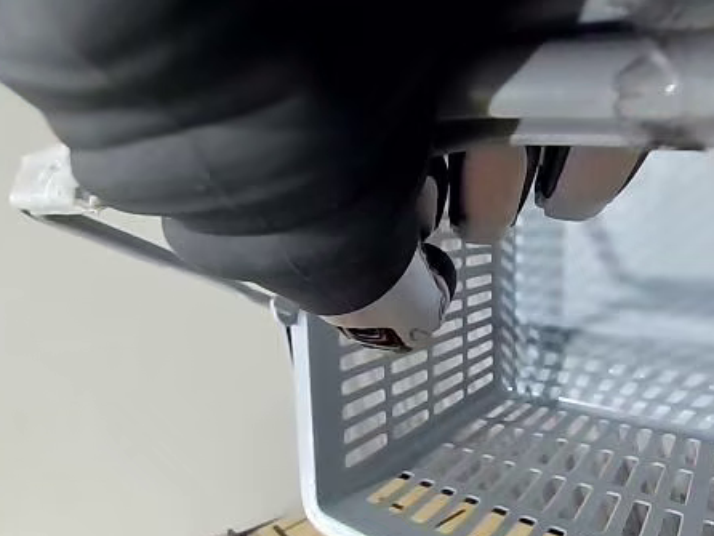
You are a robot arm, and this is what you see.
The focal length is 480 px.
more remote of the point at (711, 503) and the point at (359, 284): the point at (711, 503)
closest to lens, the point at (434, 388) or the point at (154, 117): the point at (154, 117)
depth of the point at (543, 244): 351 mm
